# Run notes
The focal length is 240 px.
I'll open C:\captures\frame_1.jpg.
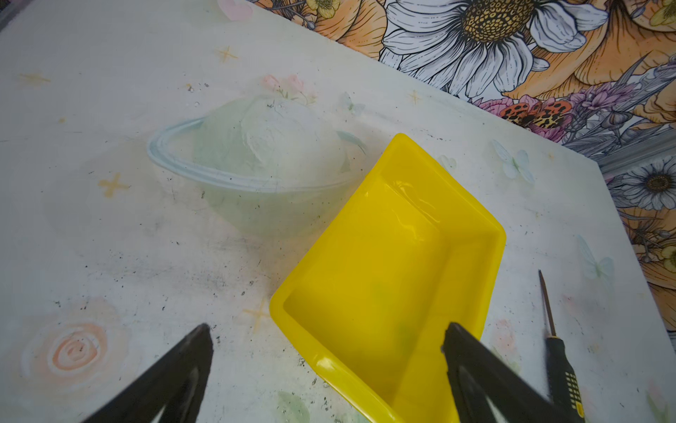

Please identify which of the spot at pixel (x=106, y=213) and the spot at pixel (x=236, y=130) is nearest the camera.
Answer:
spot at pixel (x=106, y=213)
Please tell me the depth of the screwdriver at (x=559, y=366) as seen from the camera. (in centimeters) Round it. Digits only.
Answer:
32
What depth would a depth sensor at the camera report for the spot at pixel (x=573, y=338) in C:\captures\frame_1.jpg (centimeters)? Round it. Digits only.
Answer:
35
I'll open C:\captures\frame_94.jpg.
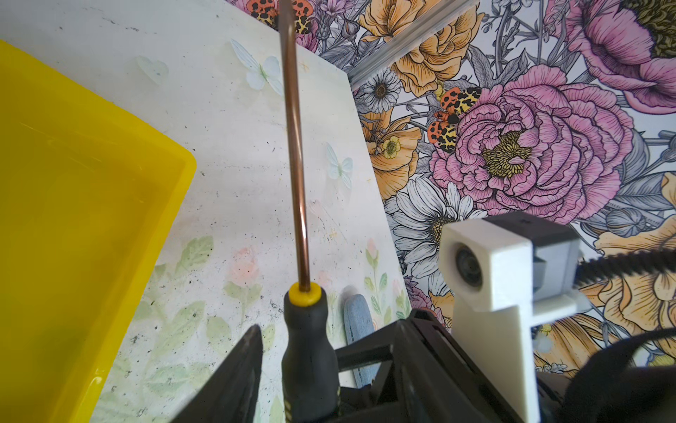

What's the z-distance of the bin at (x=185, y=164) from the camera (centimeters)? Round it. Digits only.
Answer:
22
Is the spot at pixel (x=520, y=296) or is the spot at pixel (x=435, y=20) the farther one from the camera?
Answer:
spot at pixel (x=435, y=20)
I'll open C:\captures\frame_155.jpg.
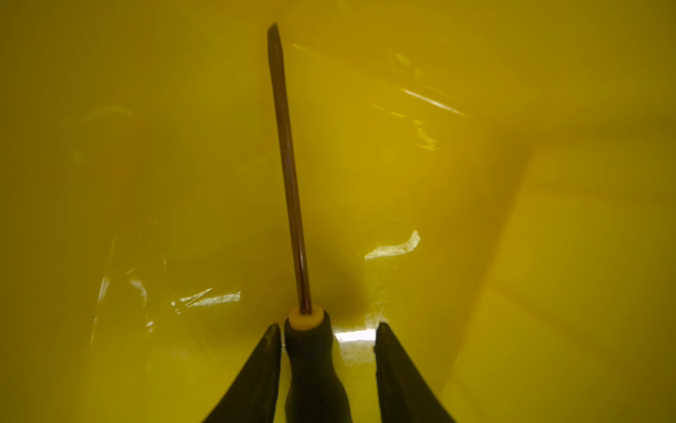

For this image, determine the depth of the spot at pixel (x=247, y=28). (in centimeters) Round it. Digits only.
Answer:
8
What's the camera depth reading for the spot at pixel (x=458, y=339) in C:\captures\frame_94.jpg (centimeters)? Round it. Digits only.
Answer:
14
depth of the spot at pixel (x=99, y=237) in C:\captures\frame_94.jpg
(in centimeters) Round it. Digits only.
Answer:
21
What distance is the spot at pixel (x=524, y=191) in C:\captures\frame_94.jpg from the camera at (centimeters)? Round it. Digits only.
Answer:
52
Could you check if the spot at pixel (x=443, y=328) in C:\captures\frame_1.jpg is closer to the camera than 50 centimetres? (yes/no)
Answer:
Yes.
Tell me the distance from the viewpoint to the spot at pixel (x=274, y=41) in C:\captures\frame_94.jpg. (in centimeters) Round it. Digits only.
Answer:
46
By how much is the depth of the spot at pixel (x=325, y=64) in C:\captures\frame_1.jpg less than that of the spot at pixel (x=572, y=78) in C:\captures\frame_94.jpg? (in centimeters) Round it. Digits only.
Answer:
8
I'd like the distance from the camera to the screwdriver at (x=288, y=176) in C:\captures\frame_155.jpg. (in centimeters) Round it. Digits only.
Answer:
8
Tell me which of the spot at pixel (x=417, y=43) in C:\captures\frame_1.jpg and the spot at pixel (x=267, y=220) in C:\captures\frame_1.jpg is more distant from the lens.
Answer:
spot at pixel (x=417, y=43) in C:\captures\frame_1.jpg
